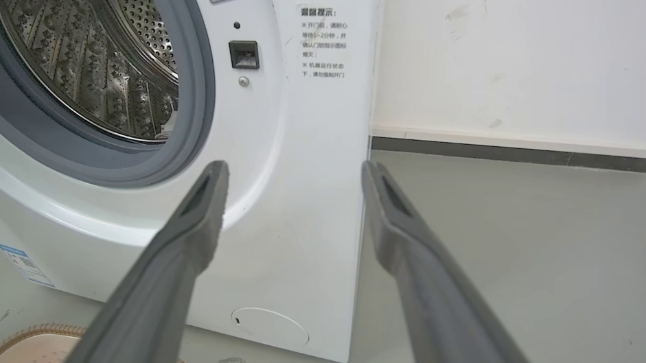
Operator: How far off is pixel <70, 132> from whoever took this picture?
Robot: 41.4 centimeters
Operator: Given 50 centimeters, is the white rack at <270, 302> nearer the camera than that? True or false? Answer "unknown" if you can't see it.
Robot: unknown
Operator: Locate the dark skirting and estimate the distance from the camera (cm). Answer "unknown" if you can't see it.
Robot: <510, 151>, 91.4 centimeters
